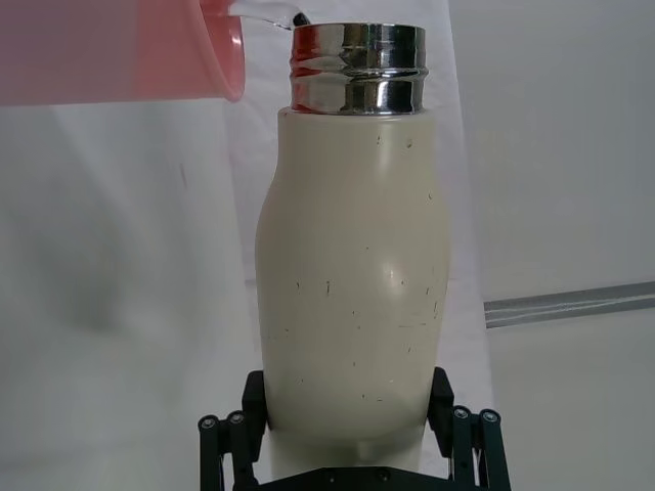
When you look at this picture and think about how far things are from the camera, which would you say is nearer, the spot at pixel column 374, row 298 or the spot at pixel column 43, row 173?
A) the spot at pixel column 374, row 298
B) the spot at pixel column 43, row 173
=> A
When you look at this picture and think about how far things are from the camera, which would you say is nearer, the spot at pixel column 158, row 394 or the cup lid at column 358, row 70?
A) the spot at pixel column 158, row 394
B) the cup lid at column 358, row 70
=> B
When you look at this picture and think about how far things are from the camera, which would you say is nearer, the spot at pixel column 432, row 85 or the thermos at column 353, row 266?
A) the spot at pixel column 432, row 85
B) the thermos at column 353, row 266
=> B
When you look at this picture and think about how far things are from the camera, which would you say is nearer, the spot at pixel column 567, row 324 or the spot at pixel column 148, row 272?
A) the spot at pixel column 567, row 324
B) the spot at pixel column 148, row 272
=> B
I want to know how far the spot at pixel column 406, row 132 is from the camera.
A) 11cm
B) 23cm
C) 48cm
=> A
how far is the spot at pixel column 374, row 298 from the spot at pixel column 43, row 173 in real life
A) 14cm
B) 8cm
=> A
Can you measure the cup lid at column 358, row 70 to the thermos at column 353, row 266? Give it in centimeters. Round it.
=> 5cm
